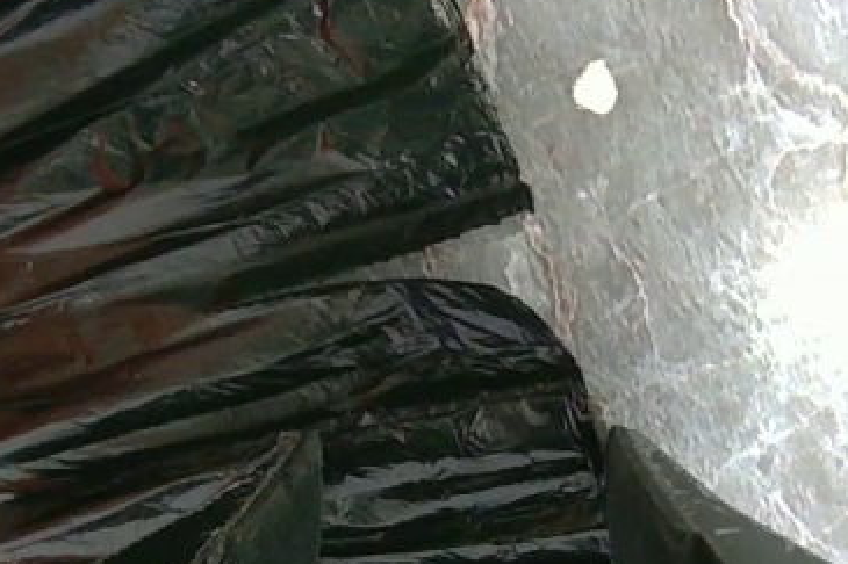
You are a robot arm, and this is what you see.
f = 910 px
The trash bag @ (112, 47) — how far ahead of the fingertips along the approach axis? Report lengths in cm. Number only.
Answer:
4
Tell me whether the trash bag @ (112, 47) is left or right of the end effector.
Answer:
left
